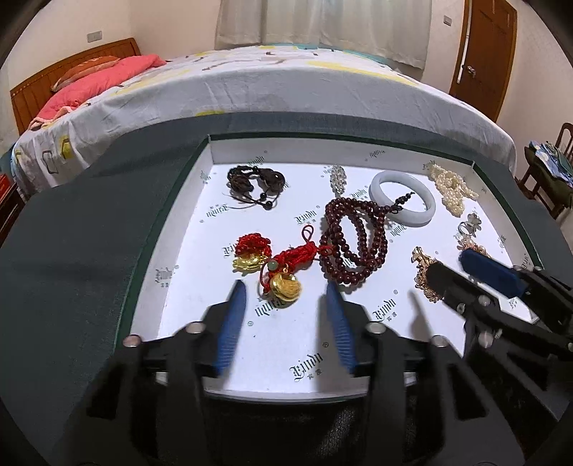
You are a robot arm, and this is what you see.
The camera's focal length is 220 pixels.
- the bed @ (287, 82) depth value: 35.1 centimetres
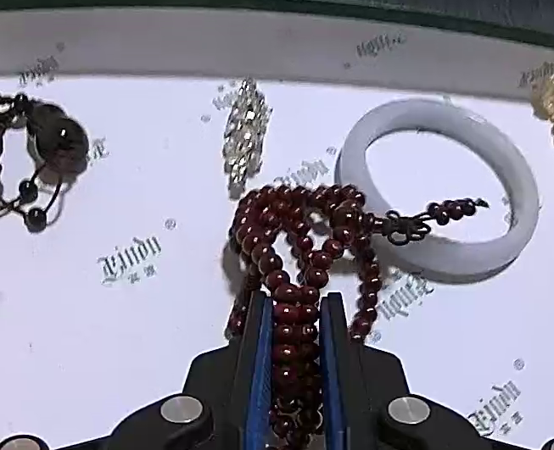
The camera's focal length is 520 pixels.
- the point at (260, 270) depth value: 13.5 centimetres
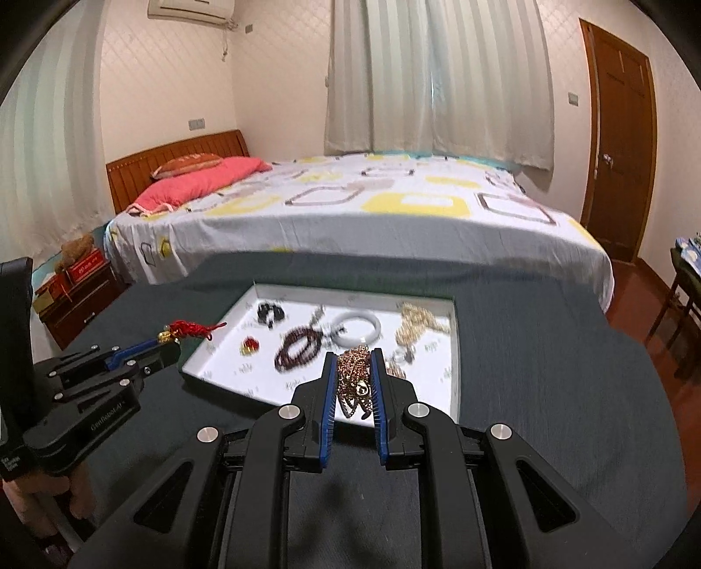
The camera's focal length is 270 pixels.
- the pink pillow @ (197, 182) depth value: 115.0 centimetres
